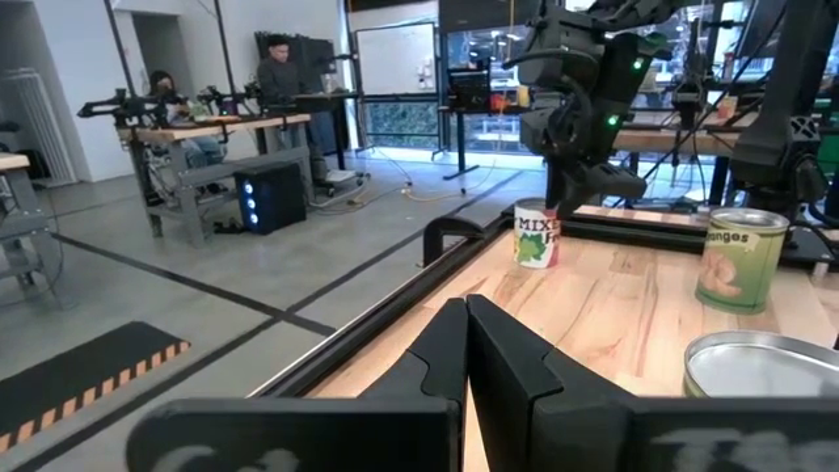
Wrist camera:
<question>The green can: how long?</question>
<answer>About 4.4 in</answer>
